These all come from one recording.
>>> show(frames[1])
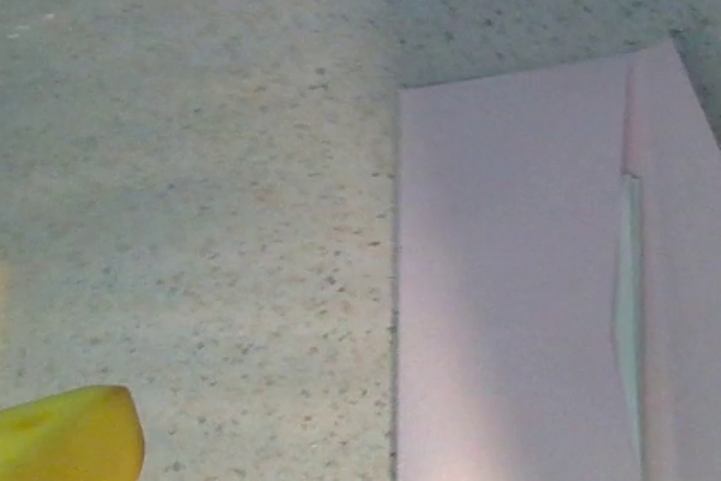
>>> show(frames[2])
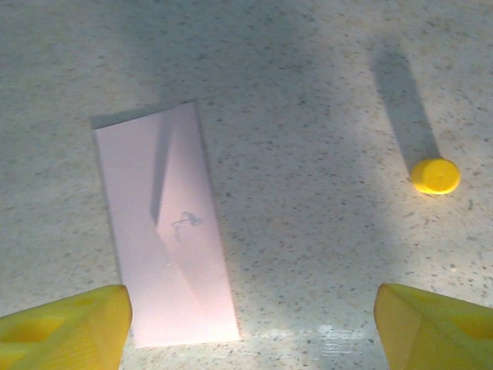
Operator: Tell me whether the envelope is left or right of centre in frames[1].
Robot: Right.
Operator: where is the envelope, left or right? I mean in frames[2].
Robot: Left.
